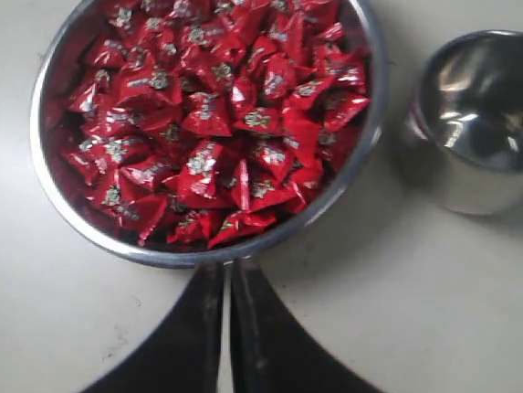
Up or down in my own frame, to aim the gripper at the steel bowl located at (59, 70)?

up

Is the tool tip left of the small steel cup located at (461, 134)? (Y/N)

Y

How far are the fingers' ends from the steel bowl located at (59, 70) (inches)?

10.2in

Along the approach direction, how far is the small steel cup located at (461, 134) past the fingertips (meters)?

0.141m

